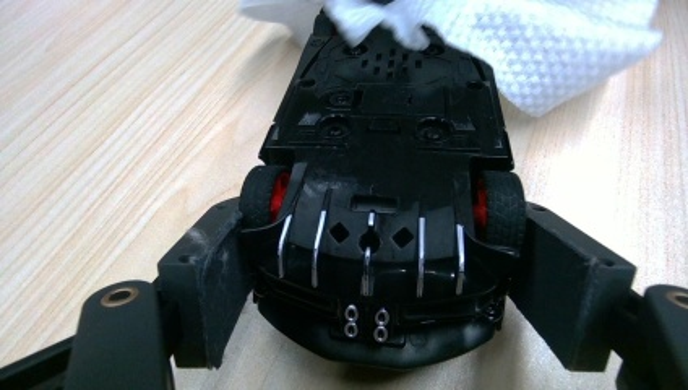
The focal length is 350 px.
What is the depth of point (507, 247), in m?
0.073
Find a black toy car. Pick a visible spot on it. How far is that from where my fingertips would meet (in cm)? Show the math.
Where the fingertips would meet: pixel (374, 218), depth ≈ 11.4 cm
Black toy car: pixel (383, 203), depth ≈ 7.5 cm
Ahead = object depth - fingertip depth = 7.5 - 11.4 = -3.9 cm
Right of the fingertips ≈ -0.1 cm
Down from the fingertips ≈ -0.6 cm
Straight-line distance = √(ahead² + right² + down²) = √((-3.9)² + (-0.1)² + (-0.6)²) = 3.9 cm
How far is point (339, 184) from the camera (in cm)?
7.7
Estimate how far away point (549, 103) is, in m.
0.127
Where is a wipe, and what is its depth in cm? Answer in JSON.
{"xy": [555, 44], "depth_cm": 11.7}
